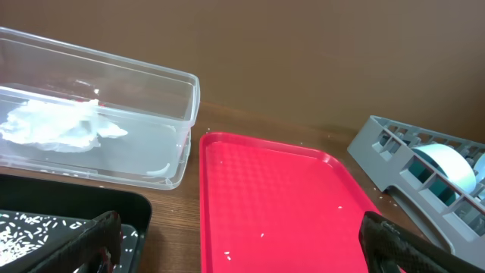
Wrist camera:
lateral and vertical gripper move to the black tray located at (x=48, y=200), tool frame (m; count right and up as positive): -0.20, -0.09
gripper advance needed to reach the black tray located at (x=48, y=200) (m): 0.12
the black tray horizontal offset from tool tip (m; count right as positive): -0.20
